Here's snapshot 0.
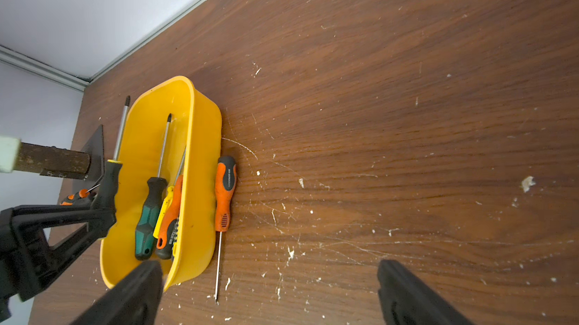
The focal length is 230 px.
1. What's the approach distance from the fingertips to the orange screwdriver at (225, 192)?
roughly 16.6 cm
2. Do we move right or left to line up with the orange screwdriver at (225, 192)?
left
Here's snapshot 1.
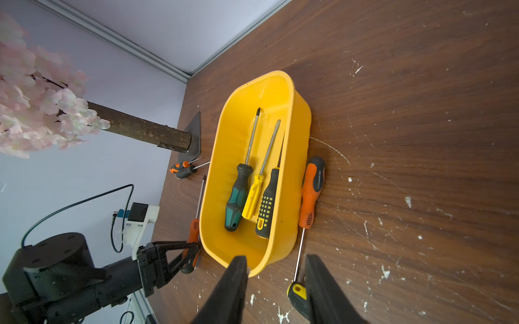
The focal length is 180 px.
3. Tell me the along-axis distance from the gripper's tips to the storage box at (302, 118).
roughly 17.7 cm
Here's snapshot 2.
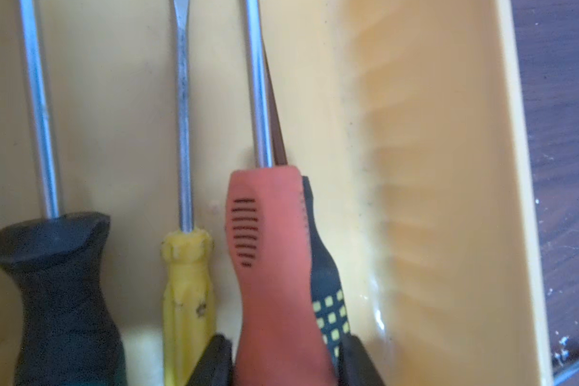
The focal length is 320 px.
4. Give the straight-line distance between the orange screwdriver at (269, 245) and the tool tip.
roughly 3.6 cm
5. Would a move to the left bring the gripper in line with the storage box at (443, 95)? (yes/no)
no
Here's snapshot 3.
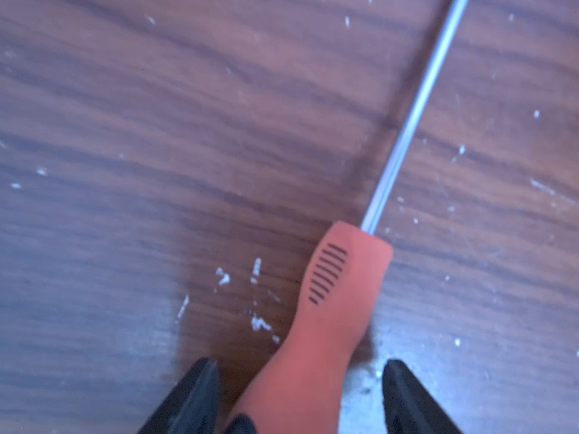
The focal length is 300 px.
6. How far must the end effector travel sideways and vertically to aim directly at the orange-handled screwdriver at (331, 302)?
right by 0.9 cm and up by 2.8 cm
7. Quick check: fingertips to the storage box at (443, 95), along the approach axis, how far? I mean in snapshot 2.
roughly 4.2 cm
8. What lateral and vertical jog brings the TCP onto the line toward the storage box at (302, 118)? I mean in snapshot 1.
right by 4.3 cm and up by 3.0 cm
